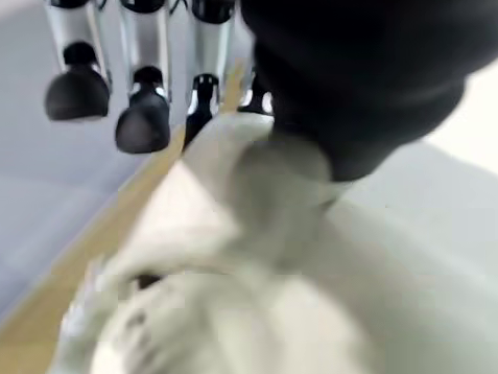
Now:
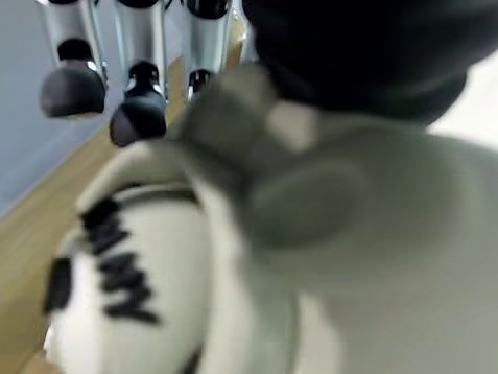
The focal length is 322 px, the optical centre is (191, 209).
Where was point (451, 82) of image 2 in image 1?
on the gripper
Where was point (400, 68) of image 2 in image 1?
on the gripper
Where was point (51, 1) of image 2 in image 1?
on the gripper
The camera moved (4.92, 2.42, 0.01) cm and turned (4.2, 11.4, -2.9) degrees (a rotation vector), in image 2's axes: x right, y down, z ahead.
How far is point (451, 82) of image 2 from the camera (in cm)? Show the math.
In image 1: it moves with the camera, so can't triangulate
Depth ≈ 6.4 cm
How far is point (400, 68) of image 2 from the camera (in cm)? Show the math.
In image 1: it moves with the camera, so can't triangulate
Depth ≈ 6.0 cm
